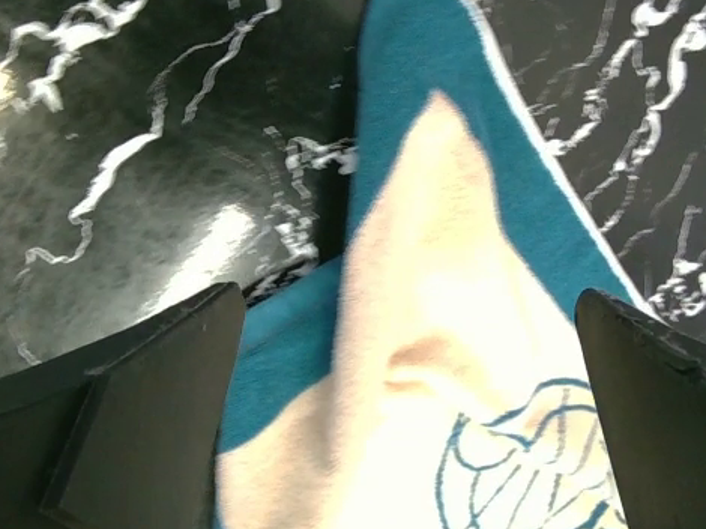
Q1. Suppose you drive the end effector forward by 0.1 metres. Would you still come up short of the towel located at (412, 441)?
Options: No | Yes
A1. No

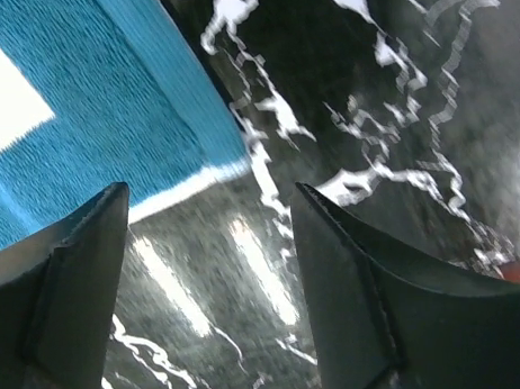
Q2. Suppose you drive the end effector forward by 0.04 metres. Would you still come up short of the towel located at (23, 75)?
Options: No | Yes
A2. No

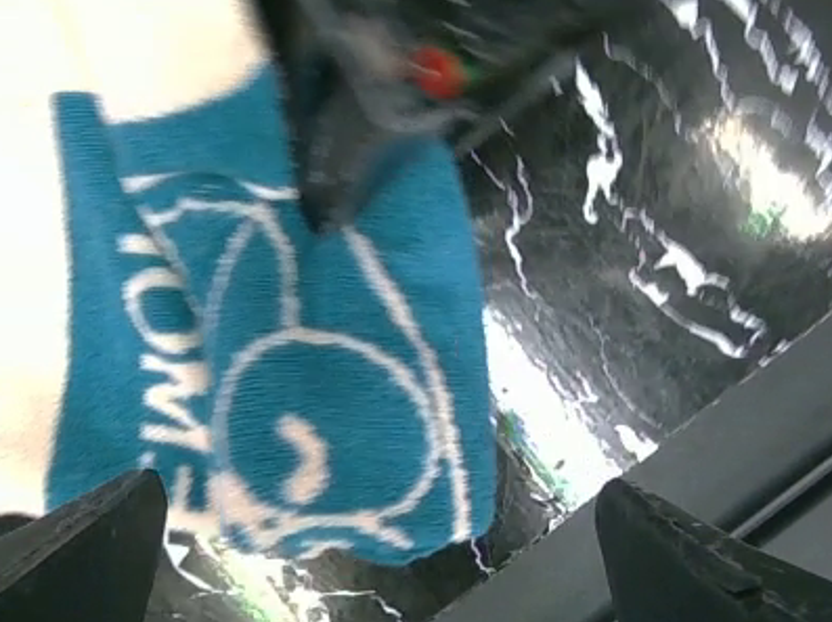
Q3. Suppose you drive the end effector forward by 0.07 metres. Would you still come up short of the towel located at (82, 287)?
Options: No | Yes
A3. Yes

